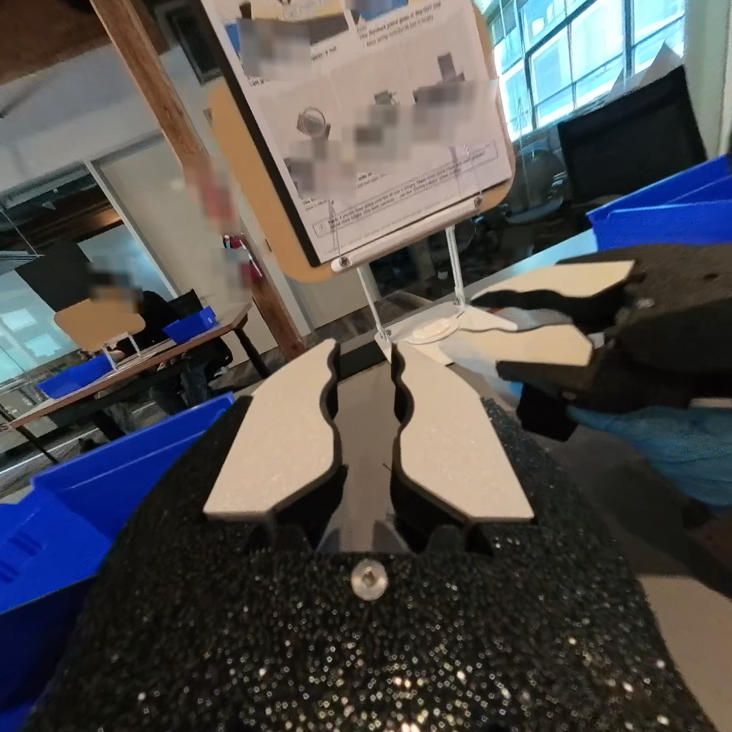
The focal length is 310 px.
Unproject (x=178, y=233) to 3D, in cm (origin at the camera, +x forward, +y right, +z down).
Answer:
(332.0, -202.6, -142.8)

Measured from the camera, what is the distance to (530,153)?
330.0 centimetres

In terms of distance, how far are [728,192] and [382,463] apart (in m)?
0.51

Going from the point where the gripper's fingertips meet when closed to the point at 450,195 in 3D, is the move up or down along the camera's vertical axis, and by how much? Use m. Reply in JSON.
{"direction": "up", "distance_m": 0.216}

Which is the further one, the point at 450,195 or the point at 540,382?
the point at 450,195

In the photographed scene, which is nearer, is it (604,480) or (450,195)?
(604,480)

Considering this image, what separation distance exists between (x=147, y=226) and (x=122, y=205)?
26.8 centimetres

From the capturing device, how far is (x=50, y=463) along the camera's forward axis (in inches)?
129.73

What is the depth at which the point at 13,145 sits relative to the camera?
109.21 inches

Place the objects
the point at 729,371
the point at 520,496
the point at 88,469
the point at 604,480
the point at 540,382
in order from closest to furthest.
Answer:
the point at 520,496 → the point at 729,371 → the point at 540,382 → the point at 604,480 → the point at 88,469

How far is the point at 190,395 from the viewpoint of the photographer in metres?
2.02

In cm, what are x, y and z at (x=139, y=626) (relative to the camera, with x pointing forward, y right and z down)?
(4.7, -3.5, 4.0)

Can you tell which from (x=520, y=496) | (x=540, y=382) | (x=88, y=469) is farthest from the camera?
(x=88, y=469)

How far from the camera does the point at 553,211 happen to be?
278.9cm

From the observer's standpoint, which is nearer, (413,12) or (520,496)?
(520,496)

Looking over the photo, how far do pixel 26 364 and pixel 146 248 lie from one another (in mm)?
1945

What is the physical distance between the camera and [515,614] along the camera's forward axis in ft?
0.15

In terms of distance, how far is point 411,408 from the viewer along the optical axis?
0.09 m

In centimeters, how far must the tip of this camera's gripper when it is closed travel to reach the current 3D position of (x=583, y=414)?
11.6

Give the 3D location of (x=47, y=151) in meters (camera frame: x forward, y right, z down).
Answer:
(2.833, -2.942, -1.978)

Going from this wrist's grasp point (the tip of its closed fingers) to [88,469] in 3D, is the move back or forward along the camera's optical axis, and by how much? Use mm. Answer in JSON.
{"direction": "forward", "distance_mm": 154}

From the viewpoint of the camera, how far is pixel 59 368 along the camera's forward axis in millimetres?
3570

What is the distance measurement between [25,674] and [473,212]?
0.58m

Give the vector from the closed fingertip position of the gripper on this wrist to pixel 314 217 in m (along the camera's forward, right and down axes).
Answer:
(0.241, -0.064, -0.177)

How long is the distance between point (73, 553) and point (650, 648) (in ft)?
1.39

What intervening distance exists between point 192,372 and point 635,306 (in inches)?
85.10

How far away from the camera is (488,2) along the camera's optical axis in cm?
390.9
